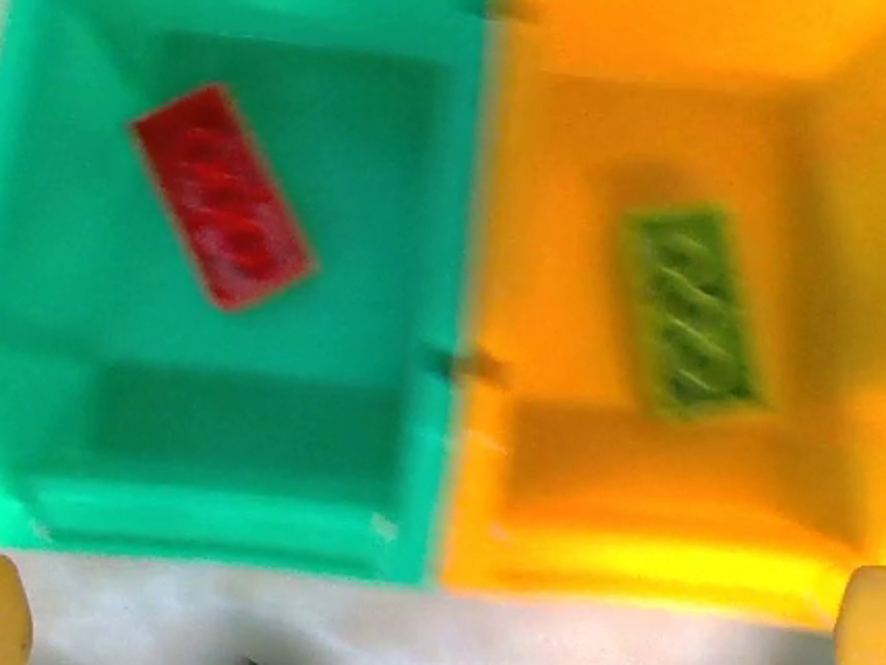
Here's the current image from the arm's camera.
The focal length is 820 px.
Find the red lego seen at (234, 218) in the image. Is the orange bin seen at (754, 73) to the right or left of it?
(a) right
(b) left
a
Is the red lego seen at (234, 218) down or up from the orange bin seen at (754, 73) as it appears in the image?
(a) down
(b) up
a
